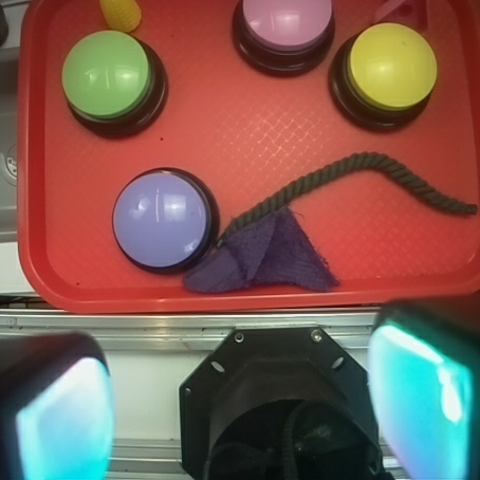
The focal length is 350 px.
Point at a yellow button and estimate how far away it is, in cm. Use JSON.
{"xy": [391, 59], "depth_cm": 27.2}
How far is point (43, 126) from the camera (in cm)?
29.8
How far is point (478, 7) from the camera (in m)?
0.293
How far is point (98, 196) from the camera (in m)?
0.295
